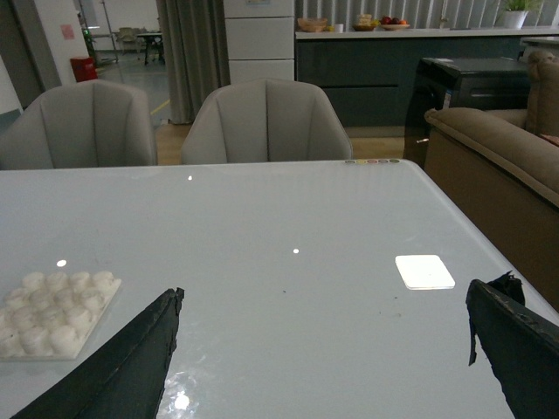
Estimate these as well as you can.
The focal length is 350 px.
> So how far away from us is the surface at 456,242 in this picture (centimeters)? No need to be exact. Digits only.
59
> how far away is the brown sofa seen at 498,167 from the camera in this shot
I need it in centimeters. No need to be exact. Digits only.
114
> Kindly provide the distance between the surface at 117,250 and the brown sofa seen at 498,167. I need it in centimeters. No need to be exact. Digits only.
116
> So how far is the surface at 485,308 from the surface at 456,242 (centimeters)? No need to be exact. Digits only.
55
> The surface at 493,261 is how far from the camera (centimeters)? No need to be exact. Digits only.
54
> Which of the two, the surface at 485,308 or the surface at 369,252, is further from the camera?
surface at 369,252
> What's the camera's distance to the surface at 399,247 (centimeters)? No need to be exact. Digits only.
58
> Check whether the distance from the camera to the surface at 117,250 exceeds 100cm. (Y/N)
N
